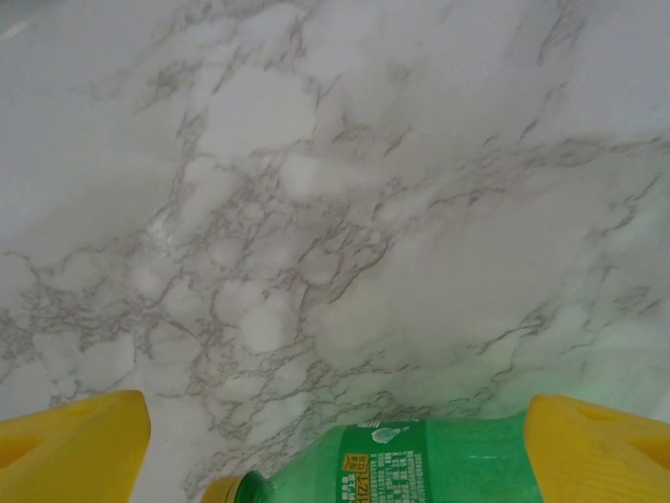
With the spot at <577, 464> set to zero depth, the green bottle located at <419, 466> sits at 6.0 cm.
With the spot at <626, 479> set to zero depth, the spot at <257, 139> sits at 13.1 cm.
With the spot at <453, 412> set to zero depth, the spot at <40, 244> sits at 4.8 cm.
With the spot at <411, 234> set to zero depth, the spot at <121, 272> sits at 3.4 cm.
